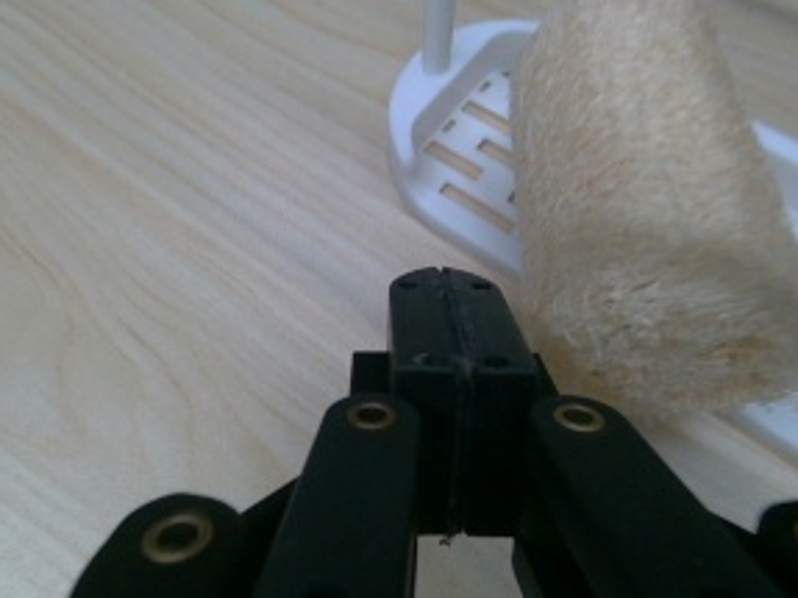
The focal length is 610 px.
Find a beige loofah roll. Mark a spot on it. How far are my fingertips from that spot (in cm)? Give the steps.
Where the fingertips would meet: at (425, 307), depth ≈ 11.2 cm
Beige loofah roll: at (674, 301), depth ≈ 9.7 cm
Ahead = object depth - fingertip depth = 9.7 - 11.2 = -1.5 cm
Right of the fingertips ≈ 3.9 cm
Down from the fingertips ≈ -0.2 cm
Straight-line distance = √(ahead² + right² + down²) = √((-1.5)² + 3.9² + (-0.2)²) = 4.2 cm
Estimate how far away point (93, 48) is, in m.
0.190
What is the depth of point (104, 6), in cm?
19.8
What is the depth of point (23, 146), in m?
0.173
